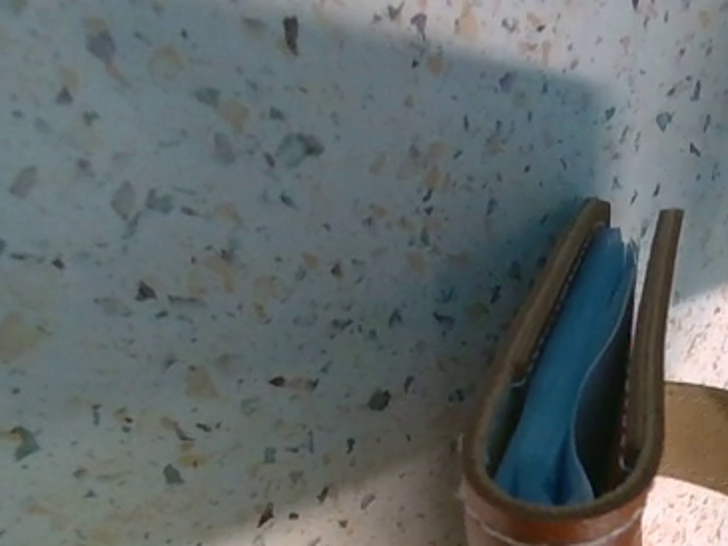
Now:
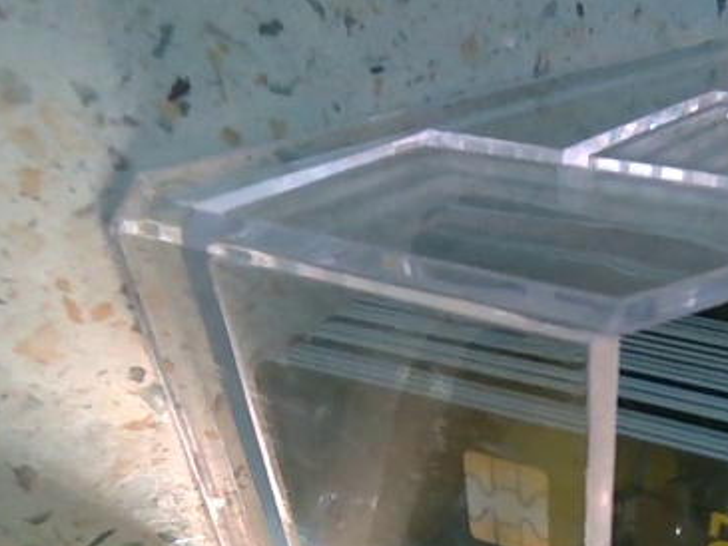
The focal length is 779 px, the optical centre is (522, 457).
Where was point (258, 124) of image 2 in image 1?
moved
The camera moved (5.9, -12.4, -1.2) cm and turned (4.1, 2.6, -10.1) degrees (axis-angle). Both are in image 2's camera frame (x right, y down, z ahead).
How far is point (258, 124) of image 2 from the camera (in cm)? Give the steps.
Same point in image 1: it moved, so can't triangulate
Estimated depth ≈ 7.5 cm
